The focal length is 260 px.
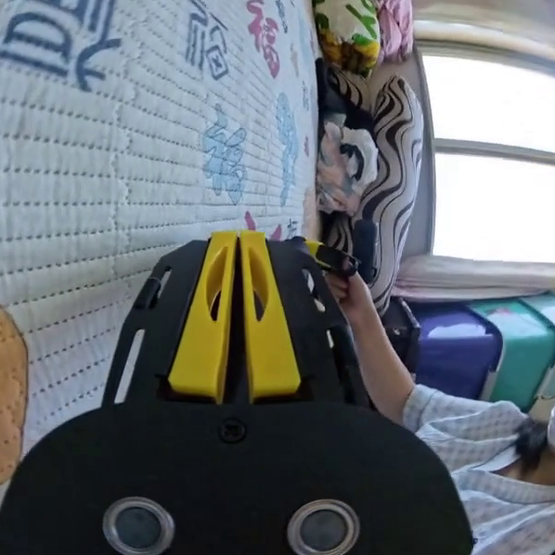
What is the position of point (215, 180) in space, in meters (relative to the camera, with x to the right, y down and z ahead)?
(-0.047, -0.073, 0.185)

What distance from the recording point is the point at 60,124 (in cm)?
6.6

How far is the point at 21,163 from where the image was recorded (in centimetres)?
5.7

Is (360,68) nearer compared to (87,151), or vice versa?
(87,151)

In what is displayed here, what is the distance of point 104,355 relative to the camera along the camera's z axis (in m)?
0.109

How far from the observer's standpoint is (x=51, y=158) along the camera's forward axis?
2.65 inches

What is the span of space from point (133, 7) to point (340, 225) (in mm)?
759

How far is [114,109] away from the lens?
0.087 m

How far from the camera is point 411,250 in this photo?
1213 millimetres

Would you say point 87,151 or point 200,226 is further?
point 200,226

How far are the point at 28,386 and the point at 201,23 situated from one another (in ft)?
0.798

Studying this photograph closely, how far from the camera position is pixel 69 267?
86mm

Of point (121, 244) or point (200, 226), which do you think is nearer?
point (121, 244)

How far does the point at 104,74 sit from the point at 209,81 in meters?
0.097

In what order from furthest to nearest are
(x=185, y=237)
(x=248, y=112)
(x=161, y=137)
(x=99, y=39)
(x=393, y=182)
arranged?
(x=393, y=182)
(x=248, y=112)
(x=185, y=237)
(x=161, y=137)
(x=99, y=39)

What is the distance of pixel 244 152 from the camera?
22.3 cm

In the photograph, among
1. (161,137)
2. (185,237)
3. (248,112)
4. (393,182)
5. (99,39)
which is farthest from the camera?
(393,182)

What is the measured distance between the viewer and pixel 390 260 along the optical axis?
769 millimetres

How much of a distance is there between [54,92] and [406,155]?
95.5cm

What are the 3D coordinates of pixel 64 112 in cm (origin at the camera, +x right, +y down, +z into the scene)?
(-8.4, -6.2, 6.6)

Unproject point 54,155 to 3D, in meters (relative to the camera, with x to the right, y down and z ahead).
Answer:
(-0.085, -0.043, 0.068)

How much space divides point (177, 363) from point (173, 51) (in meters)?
0.168
